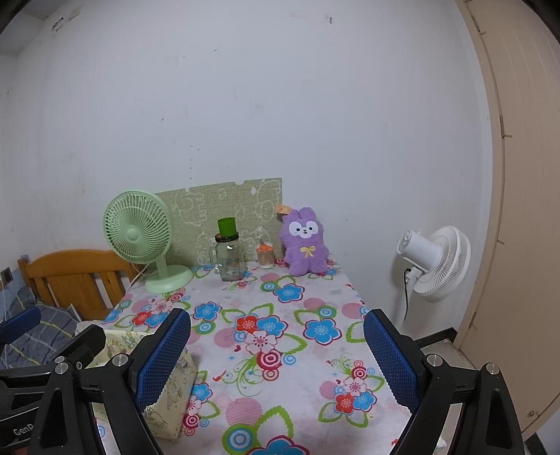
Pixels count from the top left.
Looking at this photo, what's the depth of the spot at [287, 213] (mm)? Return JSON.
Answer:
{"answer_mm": 768}
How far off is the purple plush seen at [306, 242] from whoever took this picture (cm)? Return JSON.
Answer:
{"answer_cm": 69.7}
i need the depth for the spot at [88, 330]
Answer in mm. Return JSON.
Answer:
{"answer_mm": 98}
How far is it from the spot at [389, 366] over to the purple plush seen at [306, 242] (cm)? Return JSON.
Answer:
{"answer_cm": 62.2}
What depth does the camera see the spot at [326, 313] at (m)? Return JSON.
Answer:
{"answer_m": 0.505}
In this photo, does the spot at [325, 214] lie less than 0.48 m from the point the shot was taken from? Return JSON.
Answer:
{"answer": false}
